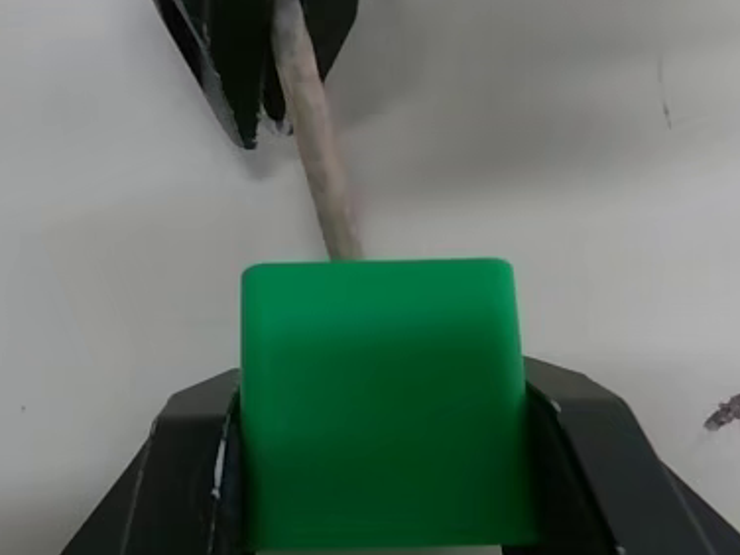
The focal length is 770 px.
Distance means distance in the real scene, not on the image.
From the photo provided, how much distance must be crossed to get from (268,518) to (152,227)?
0.162 ft

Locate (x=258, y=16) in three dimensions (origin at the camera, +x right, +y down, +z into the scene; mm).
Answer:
(-12, -29, 87)

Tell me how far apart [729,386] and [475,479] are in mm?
49

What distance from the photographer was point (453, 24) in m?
0.121

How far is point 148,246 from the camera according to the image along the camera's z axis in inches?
4.13

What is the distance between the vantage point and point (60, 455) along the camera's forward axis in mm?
94

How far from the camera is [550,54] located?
12.2cm

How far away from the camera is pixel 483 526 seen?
0.242 feet

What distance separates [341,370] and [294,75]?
37 mm

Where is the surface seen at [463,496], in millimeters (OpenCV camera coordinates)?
(9, 21, 74)

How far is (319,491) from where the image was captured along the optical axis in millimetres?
74

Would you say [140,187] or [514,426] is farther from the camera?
[140,187]

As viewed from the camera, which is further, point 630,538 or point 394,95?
point 394,95

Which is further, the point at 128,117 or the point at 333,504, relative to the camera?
the point at 128,117

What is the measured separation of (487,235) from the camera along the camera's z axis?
0.109 metres

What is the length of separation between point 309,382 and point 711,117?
0.081m

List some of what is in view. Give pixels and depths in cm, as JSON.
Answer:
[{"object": "green block", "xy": [380, 404], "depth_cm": 7.6}]

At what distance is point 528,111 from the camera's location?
0.388ft
